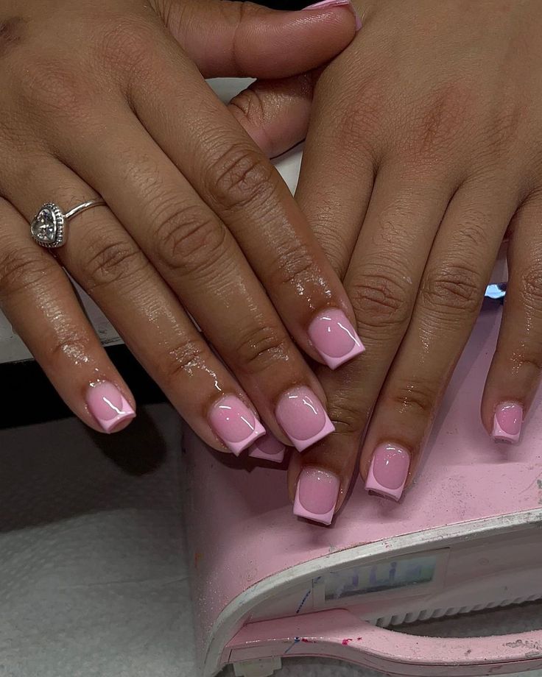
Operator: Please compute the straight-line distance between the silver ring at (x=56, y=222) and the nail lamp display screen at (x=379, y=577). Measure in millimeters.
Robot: Roughly 123 mm in a straight line.
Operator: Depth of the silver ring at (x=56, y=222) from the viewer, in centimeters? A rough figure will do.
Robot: About 26 cm from the camera.
